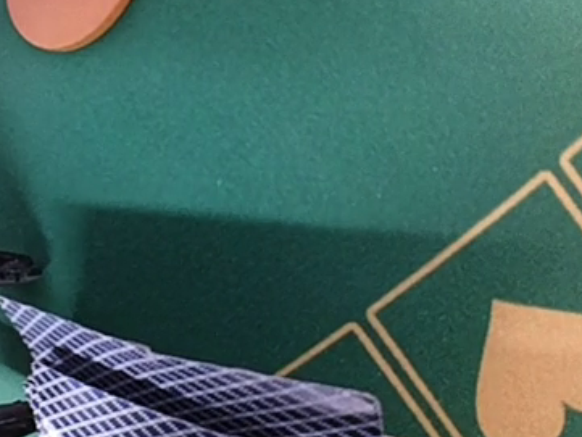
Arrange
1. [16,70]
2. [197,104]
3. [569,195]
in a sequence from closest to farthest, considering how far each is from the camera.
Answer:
[569,195], [197,104], [16,70]

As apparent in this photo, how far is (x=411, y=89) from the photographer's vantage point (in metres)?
0.095

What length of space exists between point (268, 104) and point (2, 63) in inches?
3.34

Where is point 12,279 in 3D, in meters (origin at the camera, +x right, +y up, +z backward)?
(-0.071, -0.016, -0.126)

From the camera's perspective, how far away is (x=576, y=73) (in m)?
0.083

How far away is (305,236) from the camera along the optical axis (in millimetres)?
106

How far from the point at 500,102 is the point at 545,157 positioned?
0.040ft

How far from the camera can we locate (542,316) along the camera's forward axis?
9.0 cm

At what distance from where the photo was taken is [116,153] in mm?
122

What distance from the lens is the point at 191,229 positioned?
0.380 ft

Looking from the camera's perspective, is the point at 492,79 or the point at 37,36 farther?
the point at 37,36

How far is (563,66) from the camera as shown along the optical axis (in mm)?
84

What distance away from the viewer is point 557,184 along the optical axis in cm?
8.7

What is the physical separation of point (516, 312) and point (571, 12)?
0.053 m

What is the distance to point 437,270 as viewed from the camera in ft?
0.316

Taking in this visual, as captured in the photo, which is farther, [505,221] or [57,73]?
[57,73]

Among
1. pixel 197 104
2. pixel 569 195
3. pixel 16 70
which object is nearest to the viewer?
pixel 569 195

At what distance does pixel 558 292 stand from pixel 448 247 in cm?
2.2

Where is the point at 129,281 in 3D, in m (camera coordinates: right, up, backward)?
(-0.038, -0.015, -0.124)

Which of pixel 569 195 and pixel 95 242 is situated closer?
pixel 569 195

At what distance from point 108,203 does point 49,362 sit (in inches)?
1.60

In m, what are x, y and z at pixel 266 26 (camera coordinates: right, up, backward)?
(-0.004, 0.038, -0.104)

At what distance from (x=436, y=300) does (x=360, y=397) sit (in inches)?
0.92
